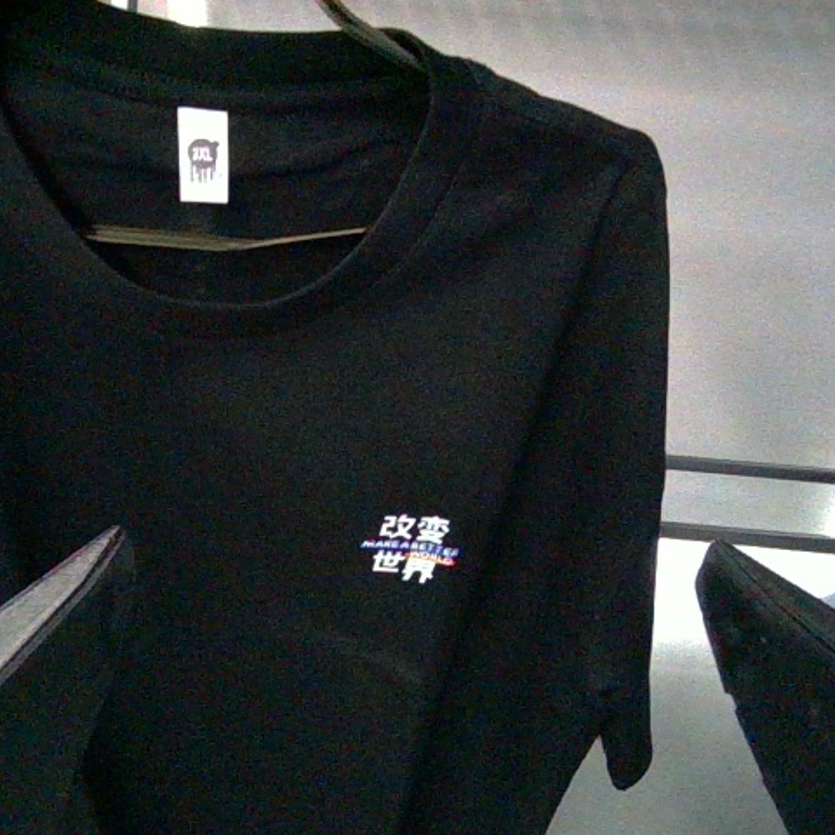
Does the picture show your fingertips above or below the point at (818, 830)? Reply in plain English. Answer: In the picture, the fingertips are above the point at (818, 830).
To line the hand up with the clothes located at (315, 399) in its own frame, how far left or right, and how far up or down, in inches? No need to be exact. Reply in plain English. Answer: Aligning the claw with the clothes located at (315, 399) in the end effector's frame takes 1 inch to the left and 3 inches down.
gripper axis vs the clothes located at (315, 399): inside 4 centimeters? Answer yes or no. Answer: No.
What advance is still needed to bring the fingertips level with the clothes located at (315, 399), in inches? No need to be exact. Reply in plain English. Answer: Along the gripper's pointing direction, the clothes located at (315, 399) lies ahead of the fingertips by 7 inches.
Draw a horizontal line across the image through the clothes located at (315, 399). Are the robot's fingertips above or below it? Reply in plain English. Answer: The robot's fingertips appear below the clothes located at (315, 399) in the image.
